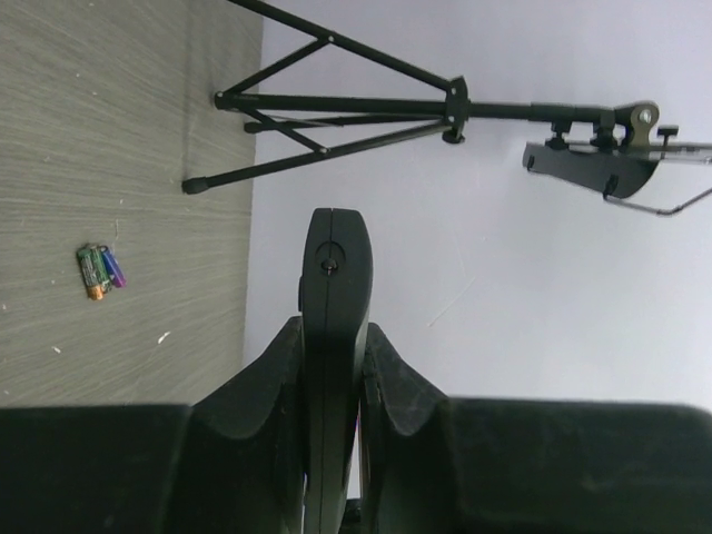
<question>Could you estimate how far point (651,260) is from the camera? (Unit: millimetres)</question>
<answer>approx. 771 millimetres</answer>
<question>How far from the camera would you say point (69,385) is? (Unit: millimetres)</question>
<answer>approx. 362 millimetres</answer>
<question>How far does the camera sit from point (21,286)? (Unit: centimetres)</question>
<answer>approx. 30.7 centimetres</answer>
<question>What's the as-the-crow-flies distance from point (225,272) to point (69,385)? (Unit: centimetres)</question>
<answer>approx. 33.7 centimetres</answer>
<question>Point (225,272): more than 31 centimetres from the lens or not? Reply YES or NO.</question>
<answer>YES</answer>
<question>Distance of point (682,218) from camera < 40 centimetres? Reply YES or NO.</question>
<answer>NO</answer>
